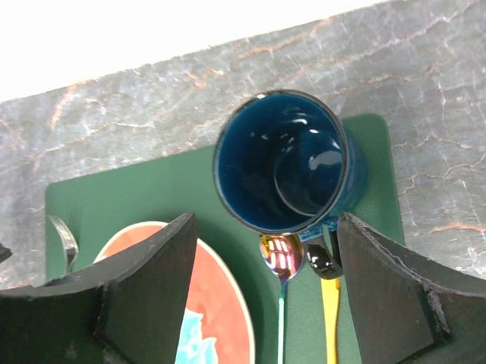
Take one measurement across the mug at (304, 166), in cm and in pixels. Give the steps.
Actual span ≈ 8.1 cm
Edges: (260, 233), (337, 119)
Span in the image = √((337 − 260)² + (233 − 119)²) = 138 px
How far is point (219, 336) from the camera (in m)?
0.293
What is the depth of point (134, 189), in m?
0.372
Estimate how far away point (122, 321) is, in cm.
7.4
